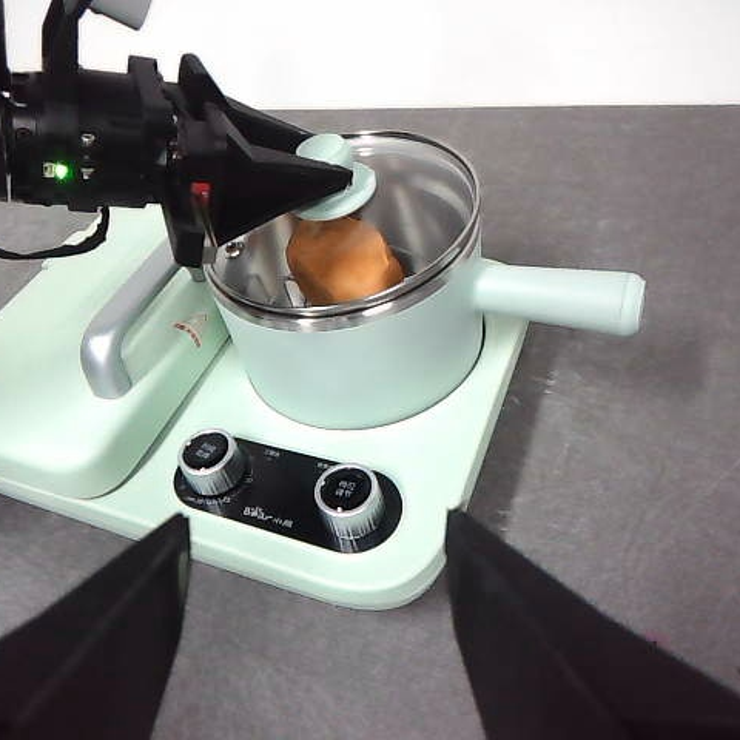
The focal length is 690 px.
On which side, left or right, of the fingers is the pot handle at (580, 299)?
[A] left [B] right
[B] right
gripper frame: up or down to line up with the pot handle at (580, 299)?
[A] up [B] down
[B] down
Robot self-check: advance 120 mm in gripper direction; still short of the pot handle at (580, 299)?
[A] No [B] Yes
[B] Yes
